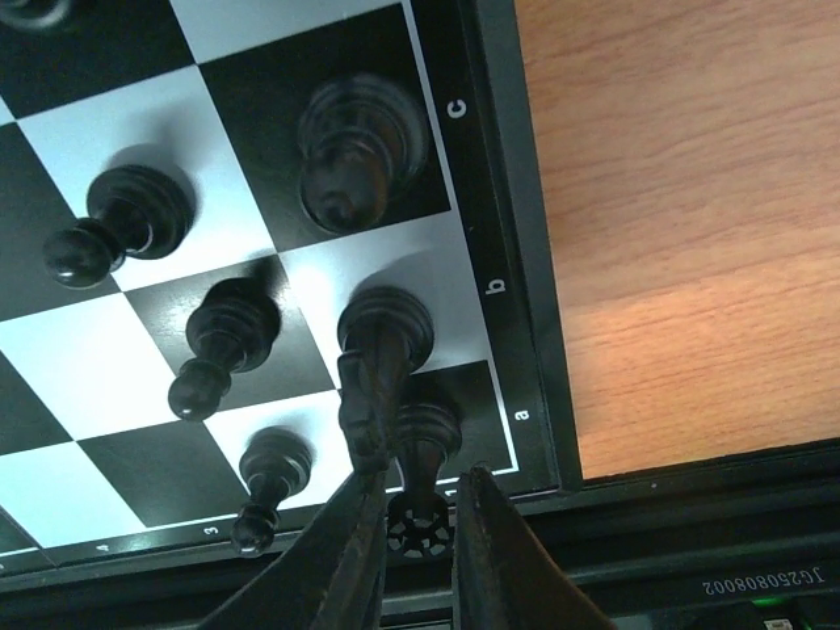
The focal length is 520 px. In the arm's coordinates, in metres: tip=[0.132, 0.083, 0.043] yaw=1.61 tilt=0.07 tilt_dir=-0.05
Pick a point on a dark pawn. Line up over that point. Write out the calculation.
Dark pawn: at (141, 213)
Spot straight below the gripper: (426, 496)
Error right in the image ≈ -0.044 m
Error up in the image ≈ 0.052 m
Image right, in the arm's axes = (cos(yaw), sin(yaw)) = (cos(1.61), sin(1.61)) = (-0.039, 0.999)
Image up, in the arm's axes = (-sin(yaw), cos(yaw)) = (-0.999, -0.039)
Move = error right × image right + error up × image up = -0.044 × (-0.039, 0.999) + 0.052 × (-0.999, -0.039) = (-0.050, -0.046) m
Target = tip + move = (0.132, 0.083) + (-0.050, -0.046) = (0.082, 0.037) m
Length of the move = √((-0.050)² + (-0.046)²) = 0.068 m
Lined up already (within 0.02 m)? 0.068 ≥ 0.02, so no
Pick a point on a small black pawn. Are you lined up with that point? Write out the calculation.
Small black pawn: at (276, 466)
Spot straight below the gripper: (426, 496)
Error right in the image ≈ -0.032 m
Error up in the image ≈ -0.007 m, after correcting for the viewing angle (in raw pixels, the point is above the landing spot)
Image right, in the arm's axes = (cos(yaw), sin(yaw)) = (cos(1.61), sin(1.61)) = (-0.039, 0.999)
Image up, in the arm's axes = (-sin(yaw), cos(yaw)) = (-0.999, -0.039)
Move = error right × image right + error up × image up = -0.032 × (-0.039, 0.999) + (-0.007) × (-0.999, -0.039) = (0.008, -0.032) m
Target = tip + move = (0.132, 0.083) + (0.008, -0.032) = (0.140, 0.051) m
Length of the move = √(0.008² + (-0.032)²) = 0.033 m
Lined up (within 0.02 m)? 0.033 ≥ 0.02, so no
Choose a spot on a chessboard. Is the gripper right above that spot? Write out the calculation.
Chessboard: at (193, 91)
Spot straight below the gripper: (426, 496)
Error right in the image ≈ -0.035 m
Error up in the image ≈ 0.067 m
Image right, in the arm's axes = (cos(yaw), sin(yaw)) = (cos(1.61), sin(1.61)) = (-0.039, 0.999)
Image up, in the arm's axes = (-sin(yaw), cos(yaw)) = (-0.999, -0.039)
Move = error right × image right + error up × image up = -0.035 × (-0.039, 0.999) + 0.067 × (-0.999, -0.039) = (-0.066, -0.038) m
Target = tip + move = (0.132, 0.083) + (-0.066, -0.038) = (0.066, 0.045) m
Length of the move = √((-0.066)² + (-0.038)²) = 0.076 m
Lined up (within 0.02 m)? 0.076 ≥ 0.02, so no
